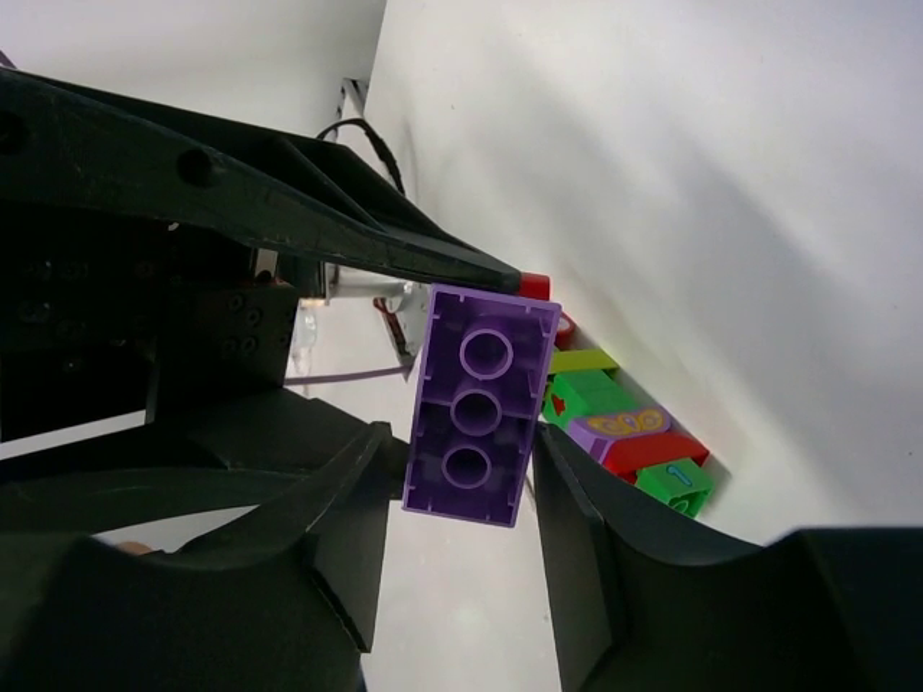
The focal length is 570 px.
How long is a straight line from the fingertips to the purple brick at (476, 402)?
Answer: Distance from the fingertips to the purple brick at (476, 402): 0.9 centimeters.
